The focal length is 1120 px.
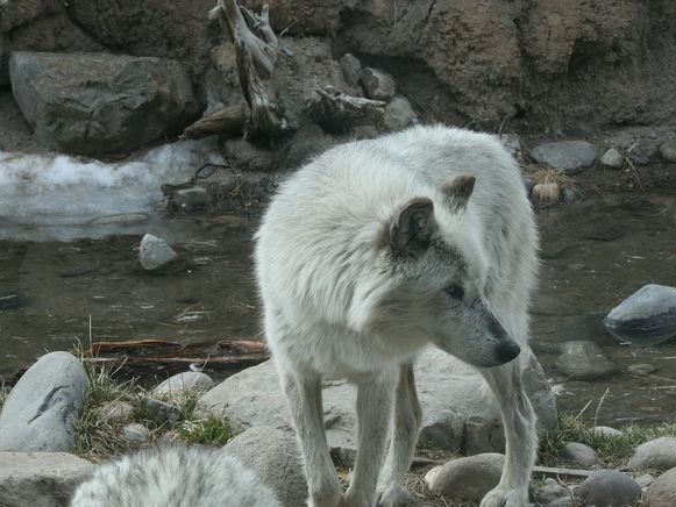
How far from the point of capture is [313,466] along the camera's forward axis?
4886 millimetres

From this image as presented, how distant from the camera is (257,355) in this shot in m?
7.79

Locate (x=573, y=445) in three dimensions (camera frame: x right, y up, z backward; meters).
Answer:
(1.27, -1.04, -6.07)

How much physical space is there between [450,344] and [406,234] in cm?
54

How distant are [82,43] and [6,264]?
4.07 m

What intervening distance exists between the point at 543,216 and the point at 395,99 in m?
2.53

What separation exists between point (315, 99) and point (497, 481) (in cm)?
752

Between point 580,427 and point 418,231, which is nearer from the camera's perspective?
point 418,231

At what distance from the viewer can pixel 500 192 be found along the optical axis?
5685 mm

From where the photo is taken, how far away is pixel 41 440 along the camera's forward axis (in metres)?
5.56

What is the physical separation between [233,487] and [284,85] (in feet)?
30.1

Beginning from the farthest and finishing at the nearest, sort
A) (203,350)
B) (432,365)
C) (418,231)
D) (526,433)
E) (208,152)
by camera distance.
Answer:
(208,152), (203,350), (432,365), (526,433), (418,231)

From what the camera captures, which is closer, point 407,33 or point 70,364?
point 70,364

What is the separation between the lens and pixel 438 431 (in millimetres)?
6064

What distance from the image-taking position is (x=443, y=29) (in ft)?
44.9

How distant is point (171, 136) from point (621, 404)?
7.03 metres

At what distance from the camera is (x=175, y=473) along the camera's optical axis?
154 inches

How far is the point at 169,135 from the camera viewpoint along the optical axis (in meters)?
12.9

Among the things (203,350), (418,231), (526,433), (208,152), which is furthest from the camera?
(208,152)

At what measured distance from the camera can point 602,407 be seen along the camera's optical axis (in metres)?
7.46

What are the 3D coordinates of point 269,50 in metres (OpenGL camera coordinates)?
(-0.77, 2.29, -12.58)

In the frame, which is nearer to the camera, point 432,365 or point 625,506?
point 625,506

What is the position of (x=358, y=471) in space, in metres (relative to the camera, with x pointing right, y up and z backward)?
(0.09, -0.96, -4.91)
